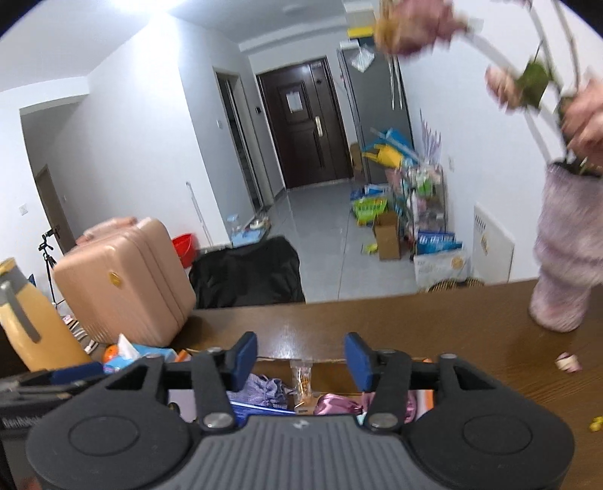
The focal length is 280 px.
Query: What's the distance from my viewpoint to the spot at (466, 225) (m)?
Result: Roughly 1.3 m.
Query: Depth comparison between the spot at (163, 315) and the spot at (254, 147): which is farther?
Result: The spot at (254, 147) is the more distant one.
Query: State how much farther from the camera the spot at (244, 82) is than the spot at (335, 463). In m, please.
Result: It's 3.3 m deeper.
